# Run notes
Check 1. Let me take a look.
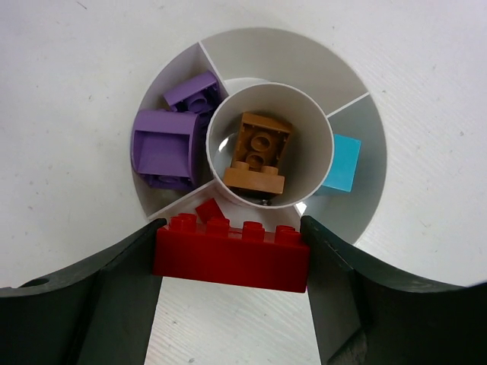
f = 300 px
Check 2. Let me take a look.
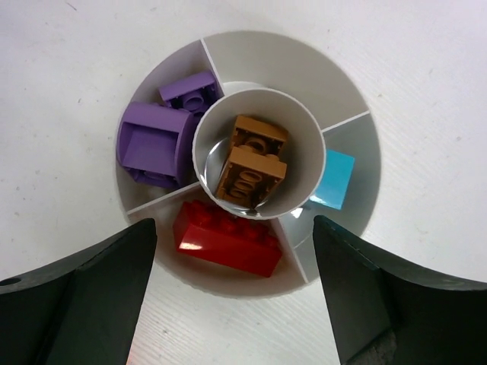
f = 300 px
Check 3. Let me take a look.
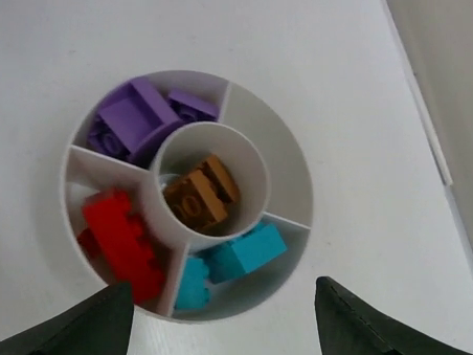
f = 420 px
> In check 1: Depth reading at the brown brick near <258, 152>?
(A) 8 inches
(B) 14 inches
A
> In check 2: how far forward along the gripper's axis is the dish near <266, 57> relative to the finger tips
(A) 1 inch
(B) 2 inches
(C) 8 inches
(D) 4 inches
D
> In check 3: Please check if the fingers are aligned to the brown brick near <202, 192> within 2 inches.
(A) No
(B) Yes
B
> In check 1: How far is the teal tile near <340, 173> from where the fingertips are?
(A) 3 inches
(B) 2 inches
A
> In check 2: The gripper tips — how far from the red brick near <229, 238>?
1 inch.
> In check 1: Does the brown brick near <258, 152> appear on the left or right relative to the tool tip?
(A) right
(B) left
A
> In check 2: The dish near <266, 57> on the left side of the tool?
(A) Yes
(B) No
B
